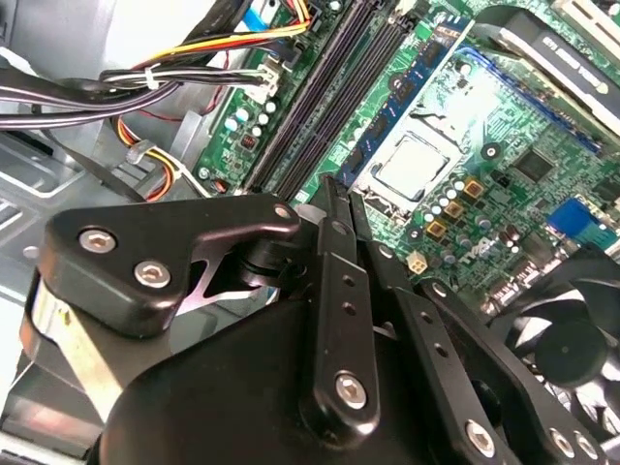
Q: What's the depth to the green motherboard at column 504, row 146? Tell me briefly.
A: Roughly 0.242 m.
